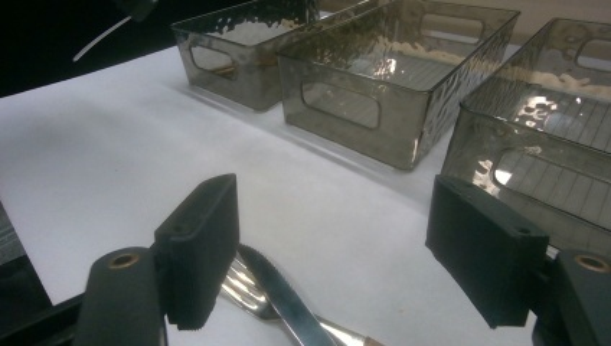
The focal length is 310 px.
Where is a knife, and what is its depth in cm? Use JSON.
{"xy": [300, 320], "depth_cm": 16.8}
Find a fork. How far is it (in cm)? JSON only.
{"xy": [242, 290], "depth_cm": 19.5}
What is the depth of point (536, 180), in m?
0.26
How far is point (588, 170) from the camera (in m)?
0.17
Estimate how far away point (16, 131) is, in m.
0.35
